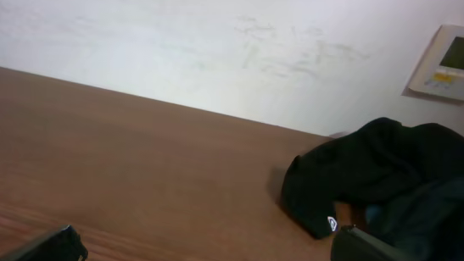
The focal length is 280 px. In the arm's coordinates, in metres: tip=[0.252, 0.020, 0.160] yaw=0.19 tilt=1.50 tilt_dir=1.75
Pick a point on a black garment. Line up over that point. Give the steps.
Black garment: at (373, 164)
Spot straight below the gripper: below the image
Error right in the image ≈ 0.273 m
Error up in the image ≈ 0.275 m
Image right, in the arm's axes = (cos(yaw), sin(yaw)) = (cos(0.19), sin(0.19)) = (0.982, 0.189)
Image up, in the arm's axes = (-sin(yaw), cos(yaw)) = (-0.189, 0.982)
Move = error right * image right + error up * image up = 0.273 * (0.982, 0.189) + 0.275 * (-0.189, 0.982) = (0.216, 0.322) m
Target = tip + move = (0.252, 0.020) + (0.216, 0.322) = (0.468, 0.342) m
Length of the move = sqrt(0.216^2 + 0.322^2) = 0.388 m
Lined up to begin with (within 0.02 m)? 0.388 >= 0.02, so no
